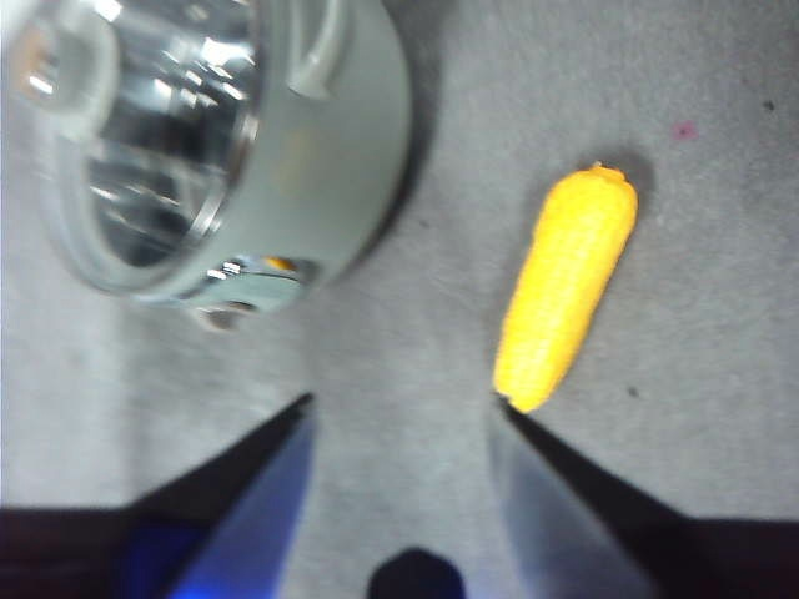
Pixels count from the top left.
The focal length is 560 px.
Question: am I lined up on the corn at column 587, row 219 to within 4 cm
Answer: no

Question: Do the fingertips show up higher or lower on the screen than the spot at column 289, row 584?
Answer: higher

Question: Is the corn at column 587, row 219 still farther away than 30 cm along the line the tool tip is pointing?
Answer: no

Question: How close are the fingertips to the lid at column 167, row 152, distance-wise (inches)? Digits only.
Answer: 13.8

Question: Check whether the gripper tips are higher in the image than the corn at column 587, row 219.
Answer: no

